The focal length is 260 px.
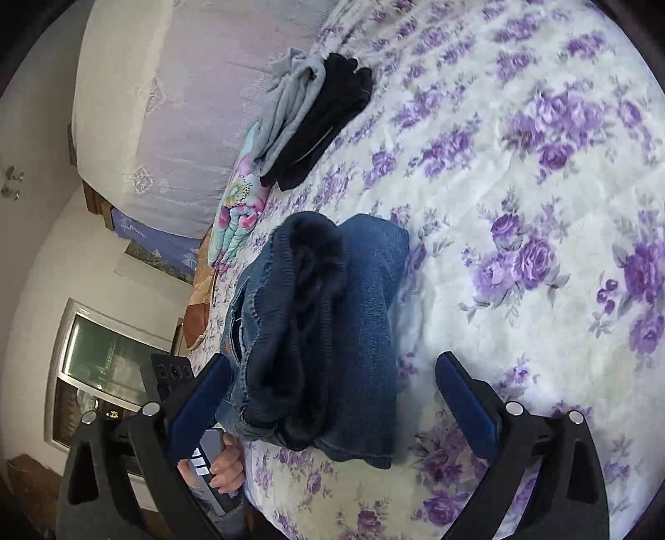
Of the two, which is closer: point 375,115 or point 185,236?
point 375,115

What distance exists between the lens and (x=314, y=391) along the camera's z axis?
0.10 metres

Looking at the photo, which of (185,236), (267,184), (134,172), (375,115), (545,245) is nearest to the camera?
(545,245)

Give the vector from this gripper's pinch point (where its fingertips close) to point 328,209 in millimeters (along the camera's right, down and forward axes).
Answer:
(-8, -121, 154)

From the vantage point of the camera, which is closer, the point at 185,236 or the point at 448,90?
the point at 448,90

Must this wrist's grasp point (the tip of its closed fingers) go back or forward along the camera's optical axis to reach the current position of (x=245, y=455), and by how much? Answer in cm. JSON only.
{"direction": "forward", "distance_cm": 11.7}

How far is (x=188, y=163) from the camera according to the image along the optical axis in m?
0.85

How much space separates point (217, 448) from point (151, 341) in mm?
1776

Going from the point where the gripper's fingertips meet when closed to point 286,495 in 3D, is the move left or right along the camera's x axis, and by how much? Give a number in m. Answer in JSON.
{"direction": "left", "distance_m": 0.040}

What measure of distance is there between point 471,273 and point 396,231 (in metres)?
0.06

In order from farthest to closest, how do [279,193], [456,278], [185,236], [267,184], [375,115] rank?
[185,236] > [279,193] > [267,184] > [375,115] > [456,278]

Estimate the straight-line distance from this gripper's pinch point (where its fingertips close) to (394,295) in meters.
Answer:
0.05

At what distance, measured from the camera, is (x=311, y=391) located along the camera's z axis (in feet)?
0.34

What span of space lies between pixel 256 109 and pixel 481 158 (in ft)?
2.74

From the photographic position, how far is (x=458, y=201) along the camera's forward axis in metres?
0.13

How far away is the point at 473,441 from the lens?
2.54 inches

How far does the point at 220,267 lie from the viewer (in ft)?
2.79

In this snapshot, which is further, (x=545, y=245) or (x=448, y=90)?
(x=448, y=90)

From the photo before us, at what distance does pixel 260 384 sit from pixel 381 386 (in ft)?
0.17

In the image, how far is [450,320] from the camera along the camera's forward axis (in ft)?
0.36

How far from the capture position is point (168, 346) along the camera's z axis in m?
1.58

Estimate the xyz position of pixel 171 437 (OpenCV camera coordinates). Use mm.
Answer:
(-50, 47, 56)

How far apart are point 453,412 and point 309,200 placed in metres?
0.34

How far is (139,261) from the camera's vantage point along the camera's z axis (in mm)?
1577

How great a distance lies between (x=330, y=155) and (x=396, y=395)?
1.101 ft

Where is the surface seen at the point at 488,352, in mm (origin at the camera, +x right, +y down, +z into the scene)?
(63, 28, 88)

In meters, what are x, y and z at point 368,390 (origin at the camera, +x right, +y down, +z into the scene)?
(0.015, 0.046, 0.103)
